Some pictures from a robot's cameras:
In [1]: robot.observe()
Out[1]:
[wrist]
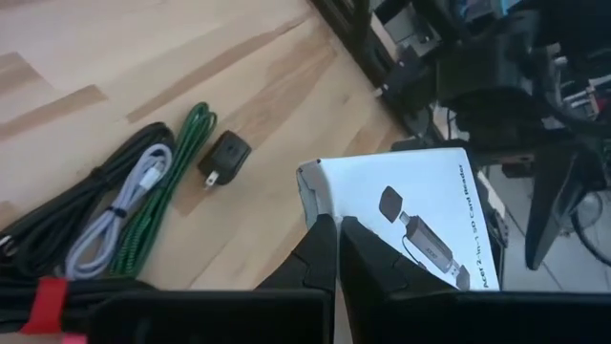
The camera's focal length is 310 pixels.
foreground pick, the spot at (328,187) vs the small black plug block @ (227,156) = the spot at (328,187)
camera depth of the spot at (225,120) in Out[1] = 33 centimeters
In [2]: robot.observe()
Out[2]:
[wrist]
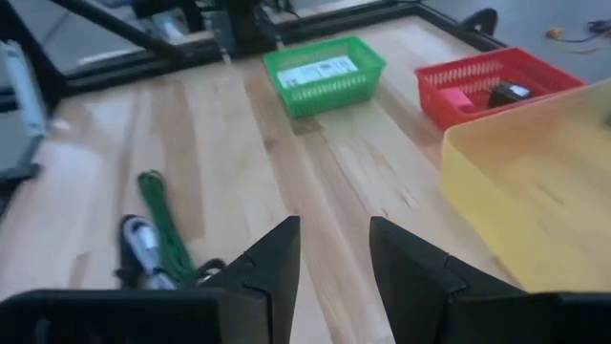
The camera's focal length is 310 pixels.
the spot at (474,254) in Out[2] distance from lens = 27 centimeters
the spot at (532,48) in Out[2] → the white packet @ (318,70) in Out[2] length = 248 centimeters
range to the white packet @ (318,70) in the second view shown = 47 centimeters
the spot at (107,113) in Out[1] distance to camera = 26 centimeters
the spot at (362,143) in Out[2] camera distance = 39 centimeters
